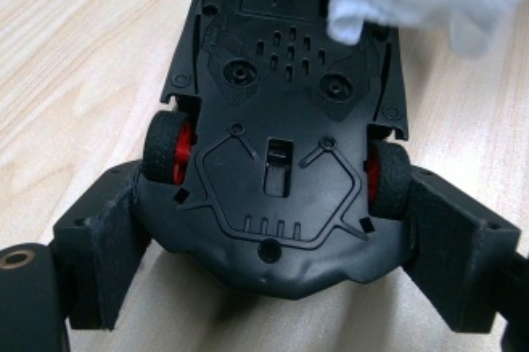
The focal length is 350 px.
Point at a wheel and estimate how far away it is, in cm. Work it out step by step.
Location: (169, 132)
Edges: (161, 182), (173, 112)
Apparent span = √((173 - 161)² + (182 - 112)²) = 71 px
Real span ≈ 1.7 cm
Depth = focal length · real span / apparent span = 350 · 1.7 / 71 = 8.4 cm
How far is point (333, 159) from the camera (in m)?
0.079
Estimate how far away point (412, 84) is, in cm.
13.4
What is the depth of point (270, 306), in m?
0.101
